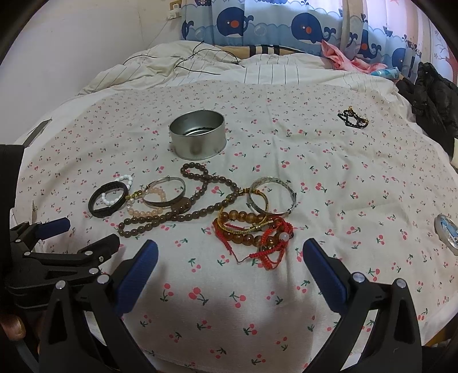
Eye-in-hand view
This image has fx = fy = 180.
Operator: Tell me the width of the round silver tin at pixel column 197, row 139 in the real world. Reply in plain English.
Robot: The round silver tin at pixel column 197, row 139 has a width of 9.1 cm.
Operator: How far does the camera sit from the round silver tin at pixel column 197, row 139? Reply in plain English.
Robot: The round silver tin at pixel column 197, row 139 sits 26.1 cm from the camera.
